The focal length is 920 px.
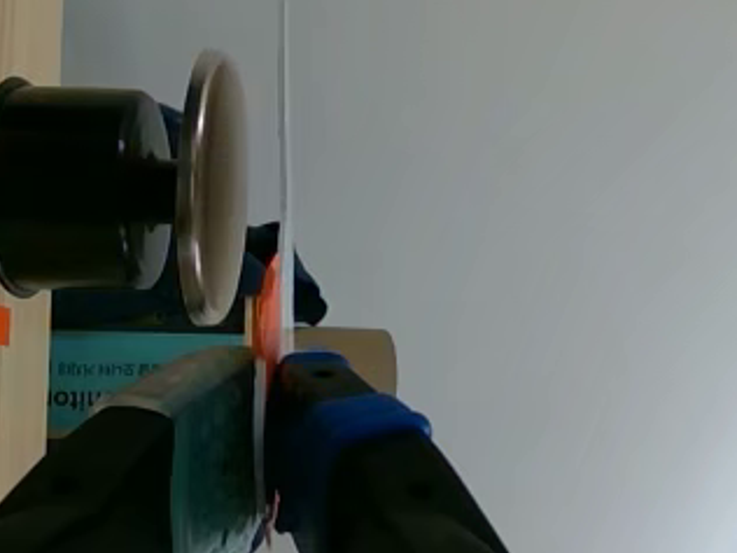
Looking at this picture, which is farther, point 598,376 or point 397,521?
point 598,376

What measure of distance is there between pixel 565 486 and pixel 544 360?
0.257 meters

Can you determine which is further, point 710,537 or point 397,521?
point 710,537

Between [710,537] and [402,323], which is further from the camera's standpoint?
[710,537]

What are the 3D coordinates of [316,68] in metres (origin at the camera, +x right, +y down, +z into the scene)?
(-0.056, -0.219, 0.990)

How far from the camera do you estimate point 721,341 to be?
117.6 cm

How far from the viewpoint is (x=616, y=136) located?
3.366 ft

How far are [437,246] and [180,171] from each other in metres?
0.973

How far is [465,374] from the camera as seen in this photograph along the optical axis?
48.27 inches

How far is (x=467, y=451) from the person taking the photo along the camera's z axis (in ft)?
4.312

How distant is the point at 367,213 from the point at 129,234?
0.934 m

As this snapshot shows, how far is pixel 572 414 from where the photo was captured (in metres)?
1.264

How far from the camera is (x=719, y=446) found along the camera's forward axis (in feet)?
4.227

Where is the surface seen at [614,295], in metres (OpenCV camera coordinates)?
(0.306, 0.024, 1.142)

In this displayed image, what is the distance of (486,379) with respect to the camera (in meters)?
1.231

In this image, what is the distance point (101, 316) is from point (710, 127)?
71.8 centimetres

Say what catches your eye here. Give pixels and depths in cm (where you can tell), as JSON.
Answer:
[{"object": "metal cap plate", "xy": [213, 185], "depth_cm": 15.6}, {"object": "disc", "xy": [288, 155]}]

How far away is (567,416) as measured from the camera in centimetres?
126.3
